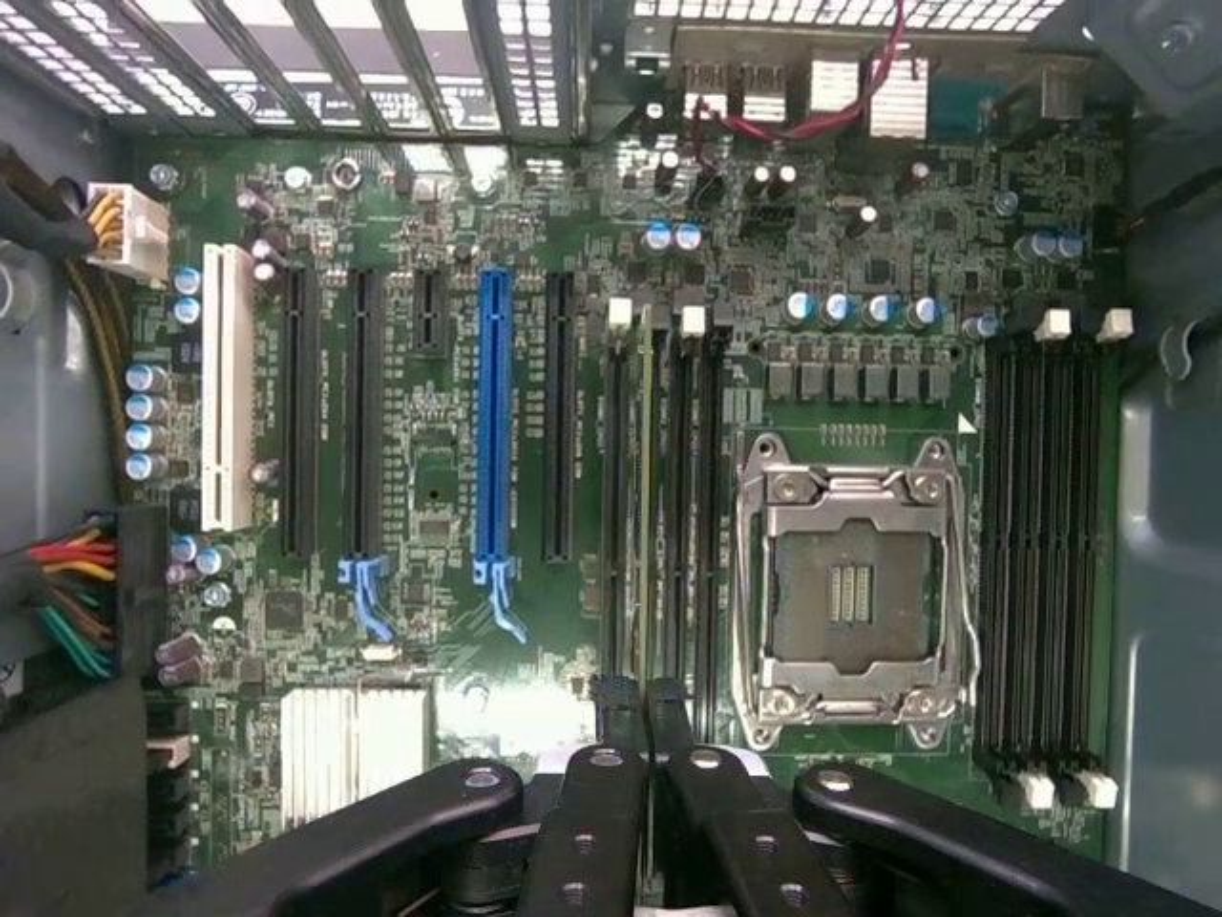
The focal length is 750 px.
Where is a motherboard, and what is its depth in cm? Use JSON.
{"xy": [506, 434], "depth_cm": 23.8}
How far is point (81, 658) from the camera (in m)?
0.209
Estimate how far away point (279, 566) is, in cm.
23.9
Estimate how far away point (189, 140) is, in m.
0.235
